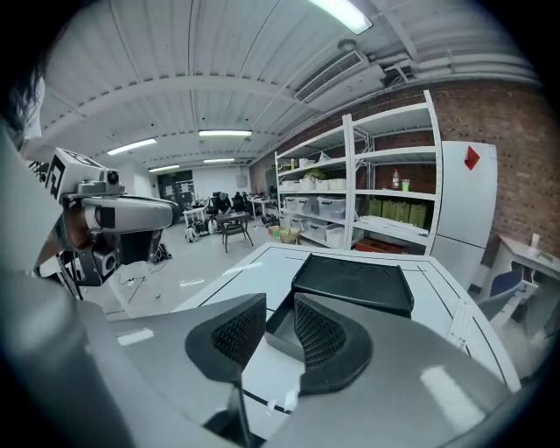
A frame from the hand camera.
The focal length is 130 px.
- Has the point at 199,248 got more than 4m of space between it and the camera? True or false?
- False.
- does the point at 187,144 sit closer to the lens than the point at 188,129 does
True or false?
- False.
- Find the depth of the point at 338,218. In m, please.
- 1.81m.
- Quick one: depth of the point at 388,229, in m?
- 1.24m.
- What's the depth to the point at 253,200, in m?
- 4.91m.
- The point at 187,144 to the point at 388,229, how far, in m?
- 5.41m.
